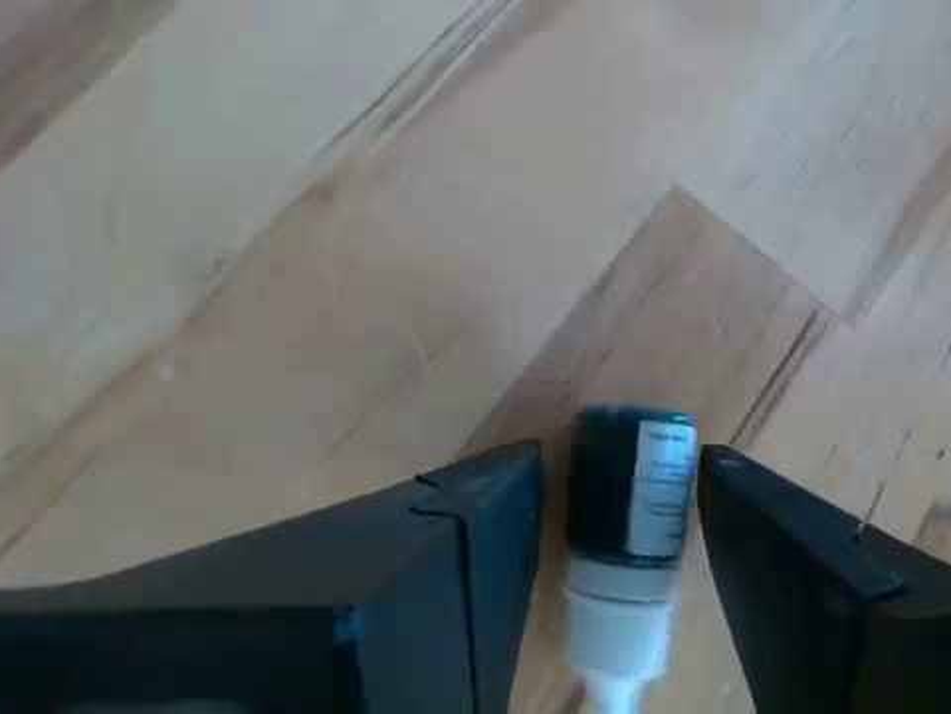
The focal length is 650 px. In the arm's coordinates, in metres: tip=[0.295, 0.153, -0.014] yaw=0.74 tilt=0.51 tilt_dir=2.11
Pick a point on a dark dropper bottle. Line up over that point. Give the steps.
Dark dropper bottle: at (629, 494)
Going straight down, the gripper lands at: (628, 469)
Offset right in the image ≈ -0.004 m
Offset up in the image ≈ -0.003 m
Image right, in the arm's axes = (cos(yaw), sin(yaw)) = (cos(0.74), sin(0.74)) = (0.738, 0.674)
Image up, in the arm's axes = (-sin(yaw), cos(yaw)) = (-0.674, 0.738)
Move = offset right × image right + offset up × image up = -0.004 × (0.738, 0.674) + (-0.003) × (-0.674, 0.738) = (-0.001, -0.005) m
New position = tip + move = (0.295, 0.153) + (-0.001, -0.005) = (0.294, 0.148) m
Length of the move = √((-0.001)² + (-0.005)²) = 0.005 m
Lined up before the move (within 0.02 m)? 0.005 < 0.02, so yes
